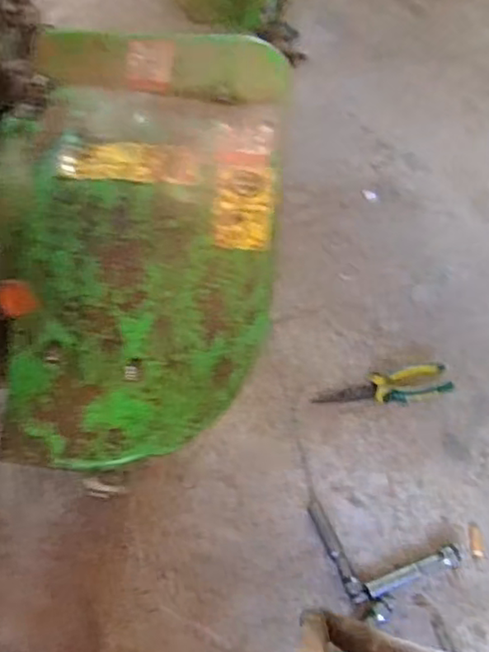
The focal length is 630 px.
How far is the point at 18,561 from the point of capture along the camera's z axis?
76.3cm

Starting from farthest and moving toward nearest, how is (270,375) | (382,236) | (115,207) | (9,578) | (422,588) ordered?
(382,236) → (270,375) → (422,588) → (9,578) → (115,207)

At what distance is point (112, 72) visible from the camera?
0.685 meters

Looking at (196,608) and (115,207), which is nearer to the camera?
(115,207)

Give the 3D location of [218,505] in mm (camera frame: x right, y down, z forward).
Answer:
(-39, 254, 861)

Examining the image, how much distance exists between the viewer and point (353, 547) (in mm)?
857

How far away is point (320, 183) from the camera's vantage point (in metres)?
1.292

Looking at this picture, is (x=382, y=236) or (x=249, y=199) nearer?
(x=249, y=199)

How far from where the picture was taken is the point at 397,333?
109.3cm

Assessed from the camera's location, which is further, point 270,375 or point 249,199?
point 270,375

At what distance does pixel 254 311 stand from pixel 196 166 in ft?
0.483

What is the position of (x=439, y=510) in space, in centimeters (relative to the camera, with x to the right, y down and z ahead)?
(26.9, 26.6, 92.1)

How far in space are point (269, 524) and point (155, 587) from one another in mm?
182

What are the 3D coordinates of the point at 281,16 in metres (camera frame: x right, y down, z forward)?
(0.069, -0.721, 1.618)

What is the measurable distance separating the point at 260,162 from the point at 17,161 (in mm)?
220

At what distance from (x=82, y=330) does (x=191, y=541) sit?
423mm

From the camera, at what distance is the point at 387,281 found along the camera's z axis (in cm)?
116.4

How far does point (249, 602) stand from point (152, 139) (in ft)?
1.894

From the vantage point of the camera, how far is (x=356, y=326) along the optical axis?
1106 mm

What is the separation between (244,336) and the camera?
0.529 m

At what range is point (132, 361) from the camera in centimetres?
51.5

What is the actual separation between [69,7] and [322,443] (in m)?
1.146

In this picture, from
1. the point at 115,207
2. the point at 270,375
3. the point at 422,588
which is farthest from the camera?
the point at 270,375
